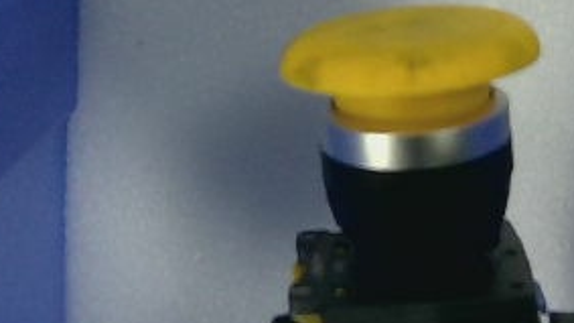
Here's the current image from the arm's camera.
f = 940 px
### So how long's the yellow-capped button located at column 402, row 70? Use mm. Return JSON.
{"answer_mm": 36}

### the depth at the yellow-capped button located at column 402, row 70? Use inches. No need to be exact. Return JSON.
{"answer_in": 5}

